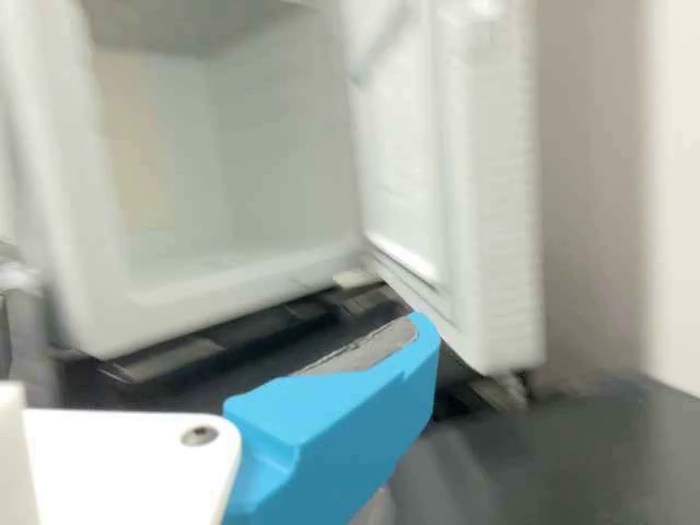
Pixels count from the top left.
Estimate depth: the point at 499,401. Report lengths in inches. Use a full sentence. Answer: The camera is separated from the point at 499,401 by 13.8 inches.
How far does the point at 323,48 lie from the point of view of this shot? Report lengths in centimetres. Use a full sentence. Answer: The distance between the lens and the point at 323,48 is 54.3 centimetres.
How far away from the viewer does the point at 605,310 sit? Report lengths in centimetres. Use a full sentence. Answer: In camera coordinates, the point at 605,310 has a depth of 35.4 centimetres.
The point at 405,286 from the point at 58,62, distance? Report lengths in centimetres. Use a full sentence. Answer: Going straight from the point at 405,286 to the point at 58,62 covers 30.4 centimetres.
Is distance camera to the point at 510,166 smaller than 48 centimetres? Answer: yes
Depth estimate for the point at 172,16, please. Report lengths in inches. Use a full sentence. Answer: The estimated depth of the point at 172,16 from the camera is 21.9 inches.
